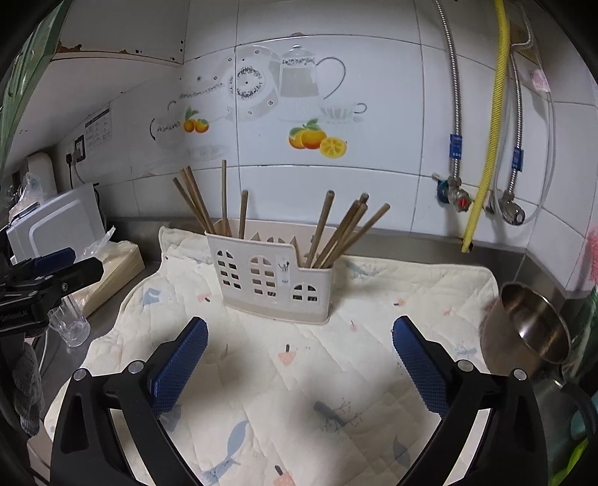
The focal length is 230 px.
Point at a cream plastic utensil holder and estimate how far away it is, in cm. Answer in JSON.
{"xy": [260, 276], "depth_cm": 33.0}
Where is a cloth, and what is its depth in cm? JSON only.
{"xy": [279, 404], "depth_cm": 23.6}
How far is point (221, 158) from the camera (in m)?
0.404
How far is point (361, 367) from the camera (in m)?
0.280
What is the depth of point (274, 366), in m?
0.287
